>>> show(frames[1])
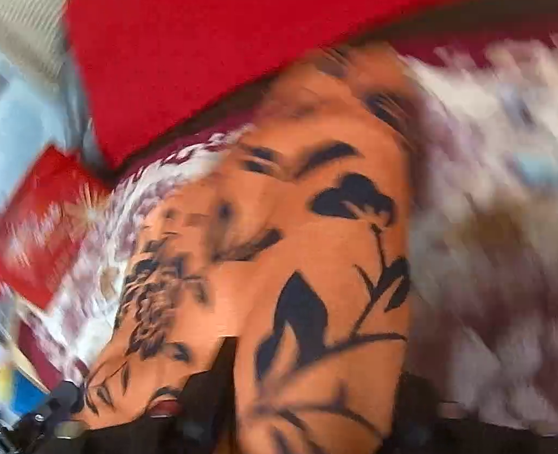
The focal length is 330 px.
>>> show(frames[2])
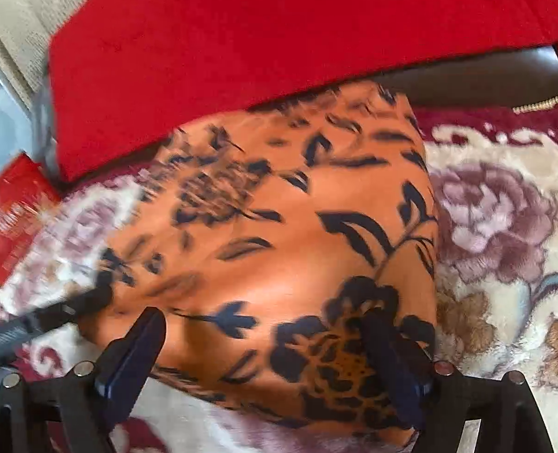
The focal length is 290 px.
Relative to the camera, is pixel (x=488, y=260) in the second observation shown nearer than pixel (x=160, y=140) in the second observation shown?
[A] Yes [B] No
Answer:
A
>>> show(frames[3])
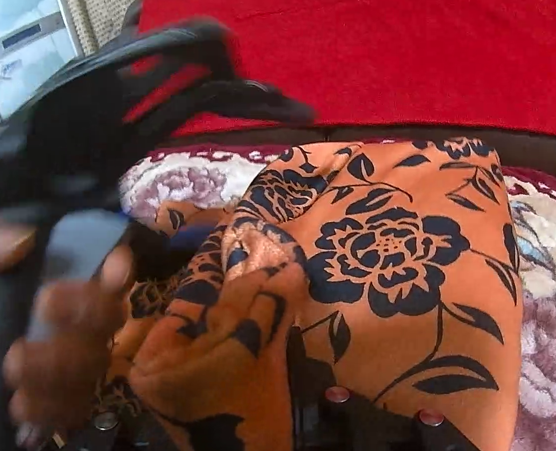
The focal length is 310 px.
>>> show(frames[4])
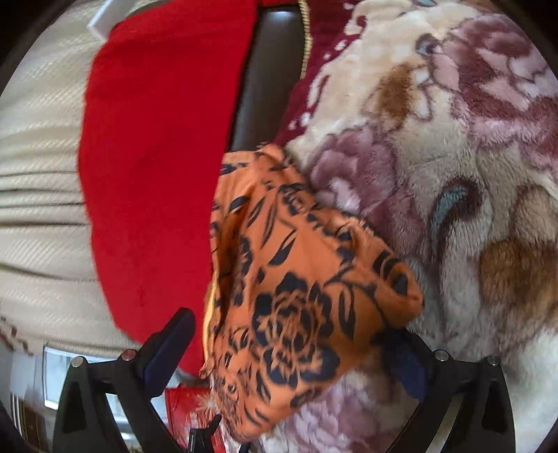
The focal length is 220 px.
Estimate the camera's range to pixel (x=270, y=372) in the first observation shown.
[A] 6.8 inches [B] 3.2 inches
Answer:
B
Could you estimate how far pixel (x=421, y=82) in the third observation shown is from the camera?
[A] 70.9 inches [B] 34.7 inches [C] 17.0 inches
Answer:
C
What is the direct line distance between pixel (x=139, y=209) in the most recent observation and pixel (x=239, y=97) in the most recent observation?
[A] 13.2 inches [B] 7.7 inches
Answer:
A
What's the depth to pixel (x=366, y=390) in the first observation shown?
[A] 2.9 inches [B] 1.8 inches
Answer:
A
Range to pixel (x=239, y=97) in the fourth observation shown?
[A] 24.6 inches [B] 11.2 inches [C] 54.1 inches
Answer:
B
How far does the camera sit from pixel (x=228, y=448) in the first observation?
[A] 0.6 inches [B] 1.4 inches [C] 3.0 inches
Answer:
C
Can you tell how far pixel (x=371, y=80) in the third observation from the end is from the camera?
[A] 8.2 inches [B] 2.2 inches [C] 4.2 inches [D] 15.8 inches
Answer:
D
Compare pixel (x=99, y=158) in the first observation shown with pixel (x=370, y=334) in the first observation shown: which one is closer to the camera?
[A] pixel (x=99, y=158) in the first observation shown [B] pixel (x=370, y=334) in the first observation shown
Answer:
B
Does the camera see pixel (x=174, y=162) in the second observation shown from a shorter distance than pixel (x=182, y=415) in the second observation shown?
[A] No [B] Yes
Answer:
A
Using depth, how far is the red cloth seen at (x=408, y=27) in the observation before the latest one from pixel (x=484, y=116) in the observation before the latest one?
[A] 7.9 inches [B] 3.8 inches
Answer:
A
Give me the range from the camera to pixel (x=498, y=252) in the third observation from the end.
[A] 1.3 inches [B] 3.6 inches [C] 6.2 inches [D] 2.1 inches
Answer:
C
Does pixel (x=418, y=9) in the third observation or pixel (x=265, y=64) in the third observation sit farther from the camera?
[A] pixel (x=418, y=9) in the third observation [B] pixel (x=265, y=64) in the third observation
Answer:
B
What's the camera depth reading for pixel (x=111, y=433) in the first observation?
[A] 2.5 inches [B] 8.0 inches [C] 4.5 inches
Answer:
A
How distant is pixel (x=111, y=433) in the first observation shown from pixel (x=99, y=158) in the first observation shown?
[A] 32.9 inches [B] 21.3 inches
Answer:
A
